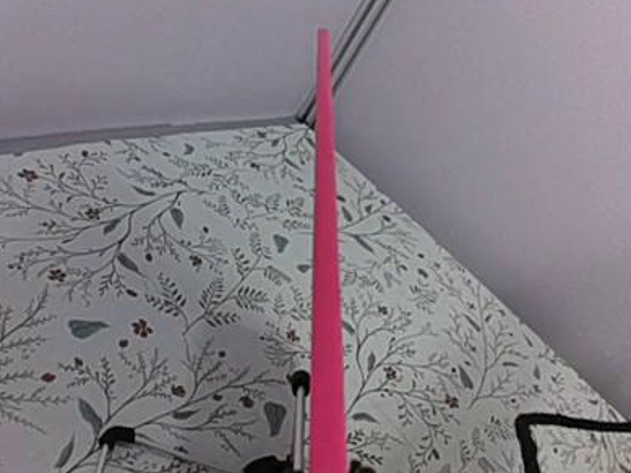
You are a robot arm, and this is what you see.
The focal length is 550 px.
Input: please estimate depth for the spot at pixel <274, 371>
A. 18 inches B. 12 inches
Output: A.
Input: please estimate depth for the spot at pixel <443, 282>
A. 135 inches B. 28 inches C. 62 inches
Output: B.
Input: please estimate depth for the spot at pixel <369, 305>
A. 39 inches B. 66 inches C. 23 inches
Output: C.
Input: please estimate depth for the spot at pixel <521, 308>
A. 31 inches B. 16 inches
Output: A.
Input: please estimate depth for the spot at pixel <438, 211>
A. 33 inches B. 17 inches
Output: A.
